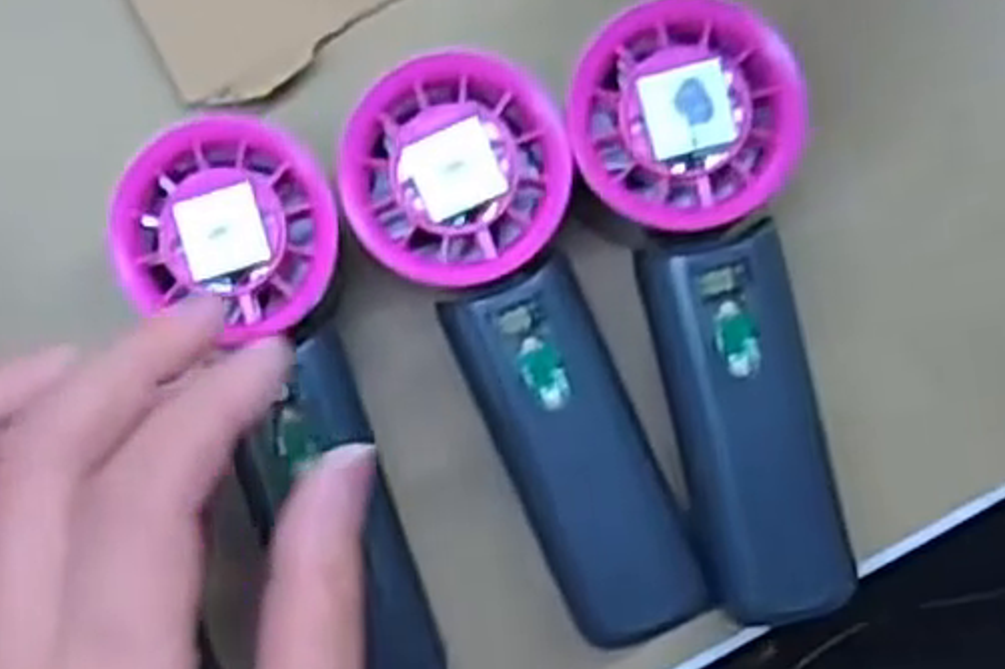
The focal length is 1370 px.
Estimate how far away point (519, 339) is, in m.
0.337
